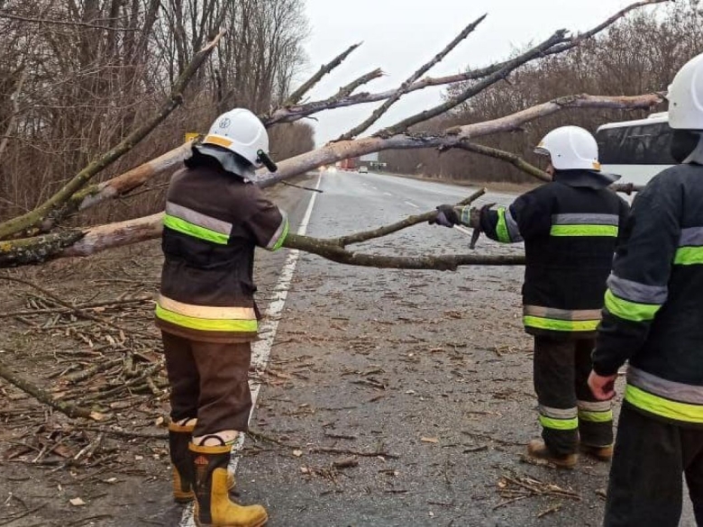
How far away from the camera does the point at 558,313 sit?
3.63 metres

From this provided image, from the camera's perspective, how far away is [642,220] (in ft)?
7.39

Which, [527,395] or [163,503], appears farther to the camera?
[527,395]

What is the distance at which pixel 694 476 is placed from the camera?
2.43 m

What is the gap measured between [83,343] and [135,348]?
52 centimetres

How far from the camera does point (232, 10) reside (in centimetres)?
2460

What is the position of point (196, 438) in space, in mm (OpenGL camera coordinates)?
(-696, -786, -2967)

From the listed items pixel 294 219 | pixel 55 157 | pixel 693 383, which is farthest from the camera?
pixel 294 219

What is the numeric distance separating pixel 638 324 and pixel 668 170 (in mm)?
520

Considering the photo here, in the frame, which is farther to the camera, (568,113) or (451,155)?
(451,155)

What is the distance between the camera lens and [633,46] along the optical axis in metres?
33.0

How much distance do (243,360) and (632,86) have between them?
3506 cm

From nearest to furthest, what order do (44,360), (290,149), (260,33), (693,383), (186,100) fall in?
(693,383) → (44,360) → (186,100) → (260,33) → (290,149)

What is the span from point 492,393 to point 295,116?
97.5 inches

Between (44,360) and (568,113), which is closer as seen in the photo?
(44,360)

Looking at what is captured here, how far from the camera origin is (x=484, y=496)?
3.36 meters

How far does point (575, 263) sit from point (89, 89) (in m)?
7.41

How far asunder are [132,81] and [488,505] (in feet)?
26.3

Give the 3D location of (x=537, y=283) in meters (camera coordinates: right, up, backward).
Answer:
(1.03, -0.11, -3.73)

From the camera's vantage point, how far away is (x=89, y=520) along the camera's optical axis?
300 cm

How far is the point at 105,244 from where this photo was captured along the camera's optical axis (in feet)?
12.1

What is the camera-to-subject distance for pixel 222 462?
2.97 m

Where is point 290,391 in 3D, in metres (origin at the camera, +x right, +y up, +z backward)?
(-0.44, -0.92, -4.78)
